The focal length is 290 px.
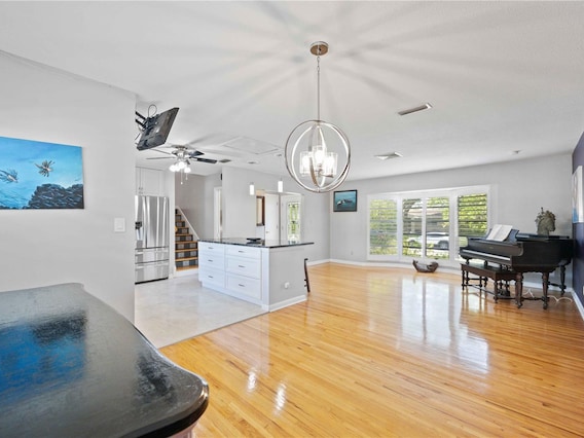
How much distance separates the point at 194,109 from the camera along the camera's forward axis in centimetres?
313

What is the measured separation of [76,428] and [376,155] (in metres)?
5.31

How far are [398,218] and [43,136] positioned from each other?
7231mm

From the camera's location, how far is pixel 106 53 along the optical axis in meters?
2.07

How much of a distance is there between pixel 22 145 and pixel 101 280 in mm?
1196

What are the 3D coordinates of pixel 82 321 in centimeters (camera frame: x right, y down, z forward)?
(-83, 40, 112)

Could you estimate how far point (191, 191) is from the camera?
8.15 meters

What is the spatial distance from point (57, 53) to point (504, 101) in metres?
3.90

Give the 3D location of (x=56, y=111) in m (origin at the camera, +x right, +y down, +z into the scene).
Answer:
(-1.89, -0.86, 2.28)

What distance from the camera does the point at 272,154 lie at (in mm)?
5179

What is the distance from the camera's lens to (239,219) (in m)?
6.73

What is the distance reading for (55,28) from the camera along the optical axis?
1.79 metres

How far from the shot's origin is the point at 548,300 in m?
4.46

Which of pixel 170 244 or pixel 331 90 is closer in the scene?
pixel 331 90

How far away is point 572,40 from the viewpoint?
1.93m

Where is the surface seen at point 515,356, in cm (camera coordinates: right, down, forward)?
(212, 130, 276)

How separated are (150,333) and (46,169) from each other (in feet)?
6.47

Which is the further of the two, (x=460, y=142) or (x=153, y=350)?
(x=460, y=142)

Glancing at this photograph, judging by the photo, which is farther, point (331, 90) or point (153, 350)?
point (331, 90)

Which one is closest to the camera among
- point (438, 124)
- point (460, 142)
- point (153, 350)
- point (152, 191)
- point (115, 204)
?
point (153, 350)

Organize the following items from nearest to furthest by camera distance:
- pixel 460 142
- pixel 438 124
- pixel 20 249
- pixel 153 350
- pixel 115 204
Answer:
pixel 153 350, pixel 20 249, pixel 115 204, pixel 438 124, pixel 460 142

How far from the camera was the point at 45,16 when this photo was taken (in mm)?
1686

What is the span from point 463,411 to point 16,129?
377 centimetres
